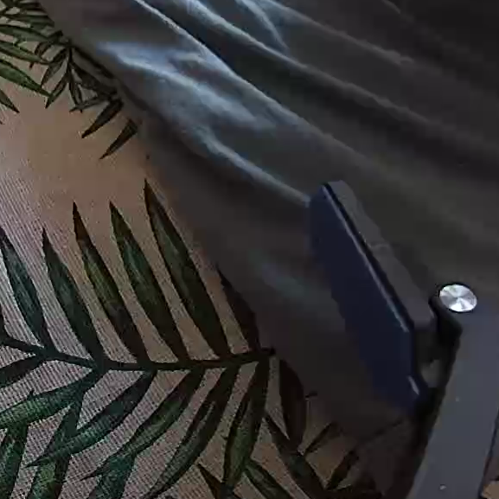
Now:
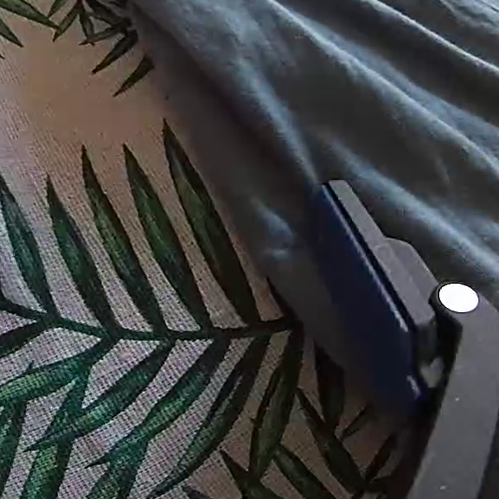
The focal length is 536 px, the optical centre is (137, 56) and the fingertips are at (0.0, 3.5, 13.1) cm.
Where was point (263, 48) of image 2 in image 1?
[234, 117]
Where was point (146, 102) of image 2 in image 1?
[129, 163]
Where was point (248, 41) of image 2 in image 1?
[220, 110]
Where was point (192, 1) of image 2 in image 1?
[169, 74]
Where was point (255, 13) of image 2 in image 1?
[225, 85]
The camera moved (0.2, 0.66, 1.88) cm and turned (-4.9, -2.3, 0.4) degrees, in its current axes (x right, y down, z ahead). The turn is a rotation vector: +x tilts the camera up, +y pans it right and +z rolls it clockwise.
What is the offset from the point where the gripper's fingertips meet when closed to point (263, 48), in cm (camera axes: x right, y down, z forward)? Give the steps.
Same point in image 1: (234, 117)
Lens distortion: too large to triangulate
Depth by eye: about 13.6 cm
Right of the camera = (x - centre x) * depth / focal length = (263 - 137) * 13.6 / 536 = 3.2 cm
Down from the camera = (y - centre y) * depth / focal length = (48 - 56) * 13.6 / 536 = -0.2 cm
Offset = (right, down, depth) - fingertips = (3.2, -0.2, 13.6) - (0.0, 3.5, 13.1) = (3.2, -3.7, 0.5) cm
Between the fingers? no
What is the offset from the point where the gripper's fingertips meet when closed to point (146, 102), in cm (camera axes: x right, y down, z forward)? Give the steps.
Same point in image 1: (129, 163)
Lens distortion: too large to triangulate
Depth by eye: about 14.2 cm
Right of the camera = (x - centre x) * depth / focal length = (146 - 137) * 14.2 / 536 = 0.2 cm
Down from the camera = (y - centre y) * depth / focal length = (102 - 56) * 14.2 / 536 = 1.2 cm
Offset = (right, down, depth) - fingertips = (0.2, 1.2, 14.2) - (0.0, 3.5, 13.1) = (0.2, -2.3, 1.1) cm
Between the fingers? no
